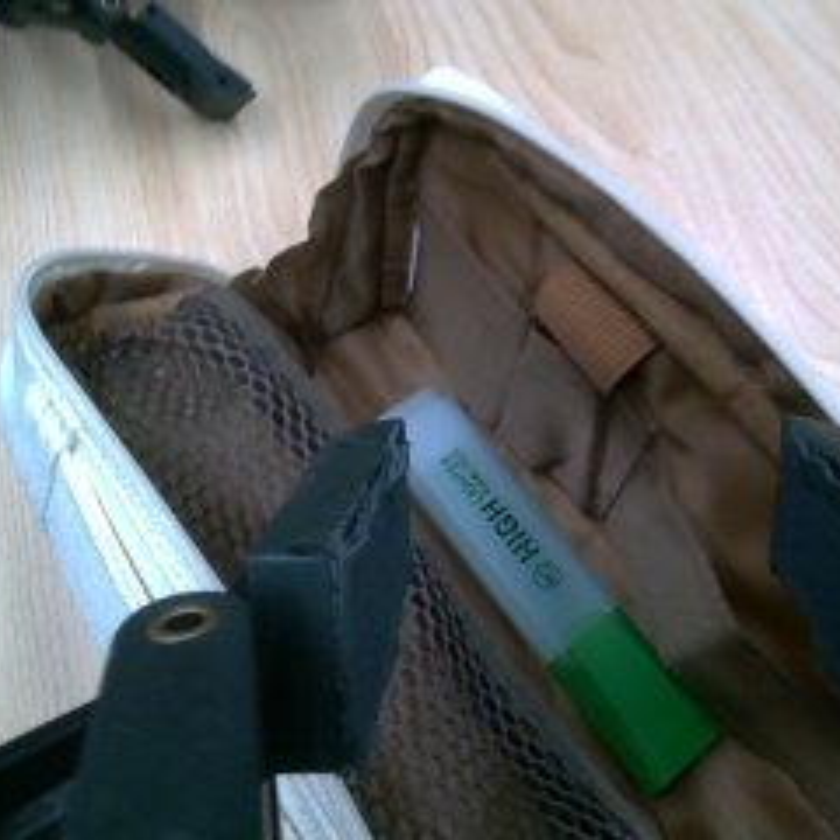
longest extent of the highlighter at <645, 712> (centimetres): 11.9
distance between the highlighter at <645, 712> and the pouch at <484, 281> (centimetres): 11.0
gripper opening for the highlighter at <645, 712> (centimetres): 2.3
